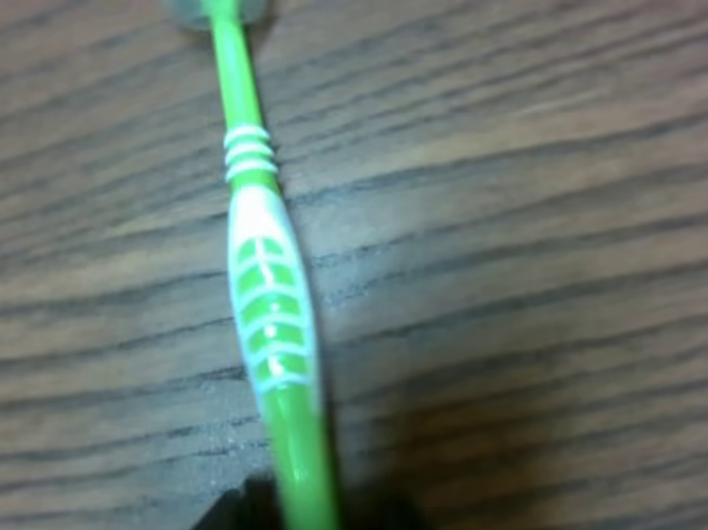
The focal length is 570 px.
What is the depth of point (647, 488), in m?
0.096
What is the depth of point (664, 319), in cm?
9.8
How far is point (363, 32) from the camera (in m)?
0.107
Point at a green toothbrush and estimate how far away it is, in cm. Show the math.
Location: (270, 296)
Endpoints: (237, 321), (313, 305)
Apparent size = sqrt((313 - 237)^2 + (321 - 305)^2) = 78 px
Physical size ≈ 1.3 cm
Depth = focal length * physical size / apparent size = 570 * 1.3 / 78 = 9.5 cm
